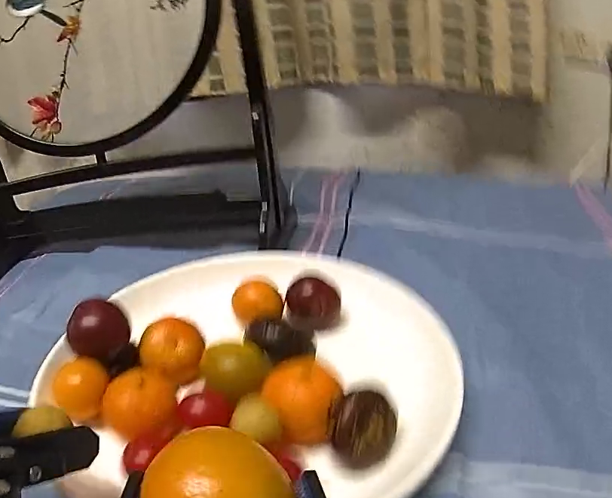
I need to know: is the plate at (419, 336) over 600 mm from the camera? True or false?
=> False
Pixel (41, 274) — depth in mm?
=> Roughly 450 mm
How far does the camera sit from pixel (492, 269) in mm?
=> Roughly 402 mm
